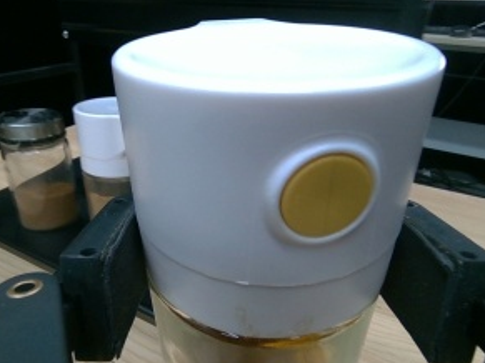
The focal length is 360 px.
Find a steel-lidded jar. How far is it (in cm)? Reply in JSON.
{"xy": [32, 142], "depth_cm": 29.3}
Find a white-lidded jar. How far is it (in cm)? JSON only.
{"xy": [275, 110], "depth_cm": 4.5}
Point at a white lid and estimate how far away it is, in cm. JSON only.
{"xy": [97, 115], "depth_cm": 23.4}
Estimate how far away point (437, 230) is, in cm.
7.4
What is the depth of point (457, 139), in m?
1.553
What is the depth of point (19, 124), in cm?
28.9
